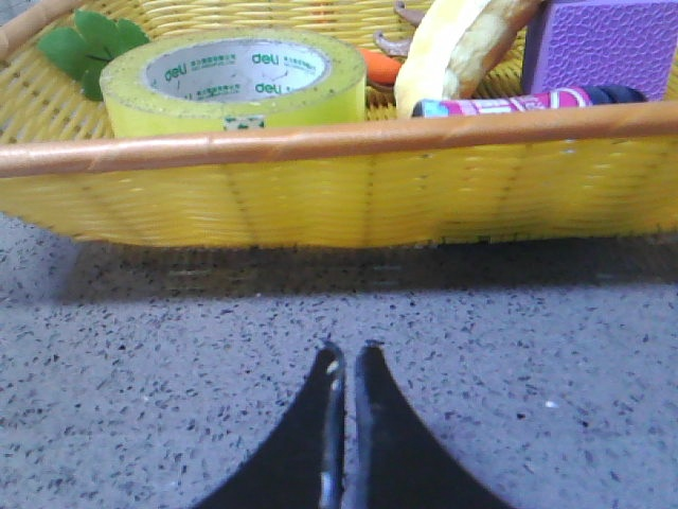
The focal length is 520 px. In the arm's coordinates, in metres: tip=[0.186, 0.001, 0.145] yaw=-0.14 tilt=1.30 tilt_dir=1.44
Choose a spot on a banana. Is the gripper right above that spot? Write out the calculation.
Banana: at (456, 54)
Going straight down, the gripper lands at: (353, 474)
Gap right in the image: about 0.063 m
Gap up in the image: about 0.198 m
Image right, in the arm's axes = (cos(yaw), sin(yaw)) = (cos(-0.14), sin(-0.14)) = (0.990, -0.140)
Image up, in the arm's axes = (-sin(yaw), cos(yaw)) = (0.140, 0.990)
Move = gap right * image right + gap up * image up = 0.063 * (0.990, -0.140) + 0.198 * (0.140, 0.990) = (0.090, 0.187) m
Target = tip + move = (0.186, 0.001) + (0.090, 0.187) = (0.276, 0.188) m
Length of the move = sqrt(0.090^2 + 0.187^2) = 0.208 m
Lined up (within 0.02 m)? 0.208 >= 0.02, so no
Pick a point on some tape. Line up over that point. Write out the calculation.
Tape: at (235, 80)
Going straight down, the gripper lands at: (353, 474)
Gap right in the image: about -0.051 m
Gap up in the image: about 0.190 m
Image right, in the arm's axes = (cos(yaw), sin(yaw)) = (cos(-0.14), sin(-0.14)) = (0.990, -0.140)
Image up, in the arm's axes = (-sin(yaw), cos(yaw)) = (0.140, 0.990)
Move = gap right * image right + gap up * image up = -0.051 * (0.990, -0.140) + 0.190 * (0.140, 0.990) = (-0.024, 0.195) m
Target = tip + move = (0.186, 0.001) + (-0.024, 0.195) = (0.162, 0.196) m
Length of the move = sqrt((-0.024)^2 + 0.195^2) = 0.196 m
Lined up before the move (within 0.02 m)? 0.196 >= 0.02, so no
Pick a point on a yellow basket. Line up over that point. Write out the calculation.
Yellow basket: at (319, 203)
Going straight down, the gripper lands at: (353, 474)
Gap right in the image: about -0.007 m
Gap up in the image: about 0.069 m
Image right, in the arm's axes = (cos(yaw), sin(yaw)) = (cos(-0.14), sin(-0.14)) = (0.990, -0.140)
Image up, in the arm's axes = (-sin(yaw), cos(yaw)) = (0.140, 0.990)
Move = gap right * image right + gap up * image up = -0.007 * (0.990, -0.140) + 0.069 * (0.140, 0.990) = (0.003, 0.069) m
Target = tip + move = (0.186, 0.001) + (0.003, 0.069) = (0.189, 0.070) m
Length of the move = sqrt(0.003^2 + 0.069^2) = 0.069 m
Lined up before the move (within 0.02 m)? 0.069 >= 0.02, so no
